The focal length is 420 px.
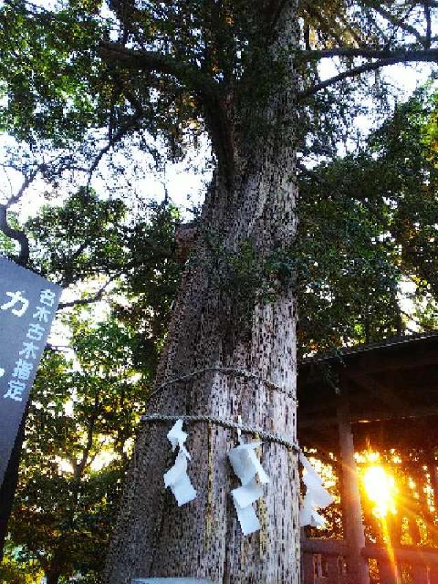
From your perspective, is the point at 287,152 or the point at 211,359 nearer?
the point at 211,359

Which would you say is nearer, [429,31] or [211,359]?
[211,359]

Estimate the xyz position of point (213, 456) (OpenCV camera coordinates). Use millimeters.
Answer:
(-27, 864, 2209)

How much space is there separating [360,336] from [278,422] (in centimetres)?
415

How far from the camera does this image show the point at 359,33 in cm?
671

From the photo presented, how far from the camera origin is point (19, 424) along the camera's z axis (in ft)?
6.98

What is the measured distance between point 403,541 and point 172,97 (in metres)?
13.3

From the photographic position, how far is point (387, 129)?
520 cm

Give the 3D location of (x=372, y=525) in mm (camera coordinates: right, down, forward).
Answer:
(4106, 6237, 11227)

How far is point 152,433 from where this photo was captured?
8.27 feet

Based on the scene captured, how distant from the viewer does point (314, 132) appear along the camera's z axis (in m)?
5.14

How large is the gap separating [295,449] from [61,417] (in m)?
9.06

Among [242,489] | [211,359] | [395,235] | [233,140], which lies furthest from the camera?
[395,235]

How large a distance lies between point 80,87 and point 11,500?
6.02 metres

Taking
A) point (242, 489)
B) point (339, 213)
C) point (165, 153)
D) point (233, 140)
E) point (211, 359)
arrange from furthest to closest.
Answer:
point (165, 153) → point (339, 213) → point (233, 140) → point (211, 359) → point (242, 489)

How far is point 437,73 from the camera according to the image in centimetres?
555

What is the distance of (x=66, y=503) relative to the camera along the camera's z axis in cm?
700

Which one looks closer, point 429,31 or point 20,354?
point 20,354

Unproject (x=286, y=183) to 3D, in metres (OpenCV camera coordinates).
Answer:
(0.63, -1.00, 3.90)

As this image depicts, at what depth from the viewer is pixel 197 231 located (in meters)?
3.73

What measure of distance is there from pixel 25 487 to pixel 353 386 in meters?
6.07

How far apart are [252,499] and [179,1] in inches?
189

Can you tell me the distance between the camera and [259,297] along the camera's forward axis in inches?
112
